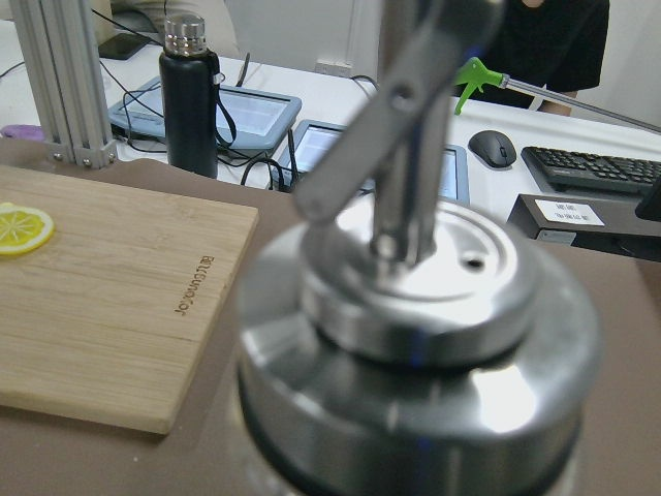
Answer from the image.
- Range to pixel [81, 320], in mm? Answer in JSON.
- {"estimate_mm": 343}
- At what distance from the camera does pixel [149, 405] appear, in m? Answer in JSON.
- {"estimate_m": 0.298}
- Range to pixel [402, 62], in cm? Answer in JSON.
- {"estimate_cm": 10.6}
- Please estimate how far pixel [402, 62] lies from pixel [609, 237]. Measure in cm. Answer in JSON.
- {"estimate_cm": 61.7}
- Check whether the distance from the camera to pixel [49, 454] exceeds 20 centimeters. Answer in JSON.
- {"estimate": true}
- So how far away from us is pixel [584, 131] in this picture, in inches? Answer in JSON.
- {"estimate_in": 41.4}
